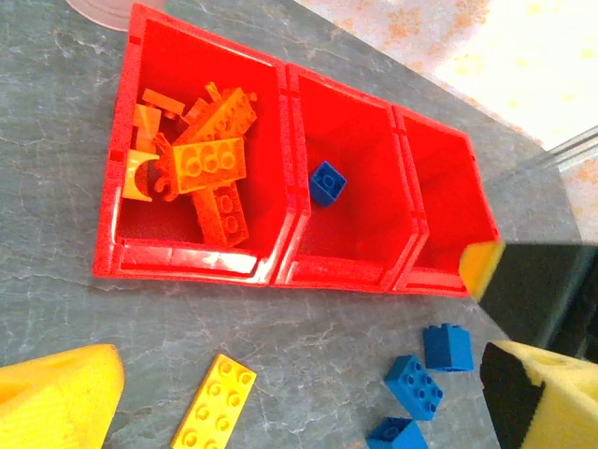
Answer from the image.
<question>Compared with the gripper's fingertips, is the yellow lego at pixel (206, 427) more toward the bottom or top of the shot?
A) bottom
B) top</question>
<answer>A)</answer>
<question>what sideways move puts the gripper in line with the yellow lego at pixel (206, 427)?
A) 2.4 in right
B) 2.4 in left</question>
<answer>B)</answer>
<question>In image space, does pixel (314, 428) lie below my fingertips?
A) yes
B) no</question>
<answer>A)</answer>
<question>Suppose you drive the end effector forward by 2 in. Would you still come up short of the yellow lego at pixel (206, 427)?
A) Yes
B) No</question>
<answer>A)</answer>
